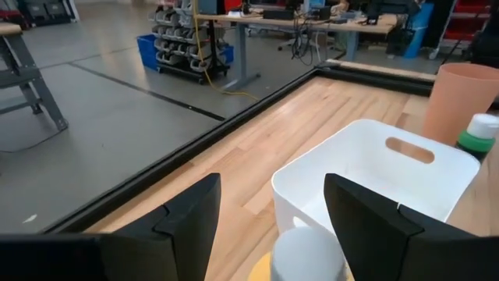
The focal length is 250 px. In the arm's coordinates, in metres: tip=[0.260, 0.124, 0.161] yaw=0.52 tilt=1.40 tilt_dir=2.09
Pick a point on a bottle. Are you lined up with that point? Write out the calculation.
Bottle: at (477, 136)
Going straight down, the gripper lands: below the picture
Offset right in the picture ≈ 0.261 m
Offset up in the picture ≈ 0.181 m
Picture right, in the arm's axes = (cos(yaw), sin(yaw)) = (cos(0.52), sin(0.52)) = (0.868, 0.497)
Picture up, in the arm's axes = (-sin(yaw), cos(yaw)) = (-0.497, 0.868)
Move = offset right × picture right + offset up × picture up = 0.261 × (0.868, 0.497) + 0.181 × (-0.497, 0.868) = (0.137, 0.287) m
Goal = tip + move = (0.260, 0.124) + (0.137, 0.287) = (0.397, 0.411) m
Distance to move = √(0.137² + 0.287²) = 0.318 m
Lined up (within 0.02 m)? 0.318 ≥ 0.02, so no
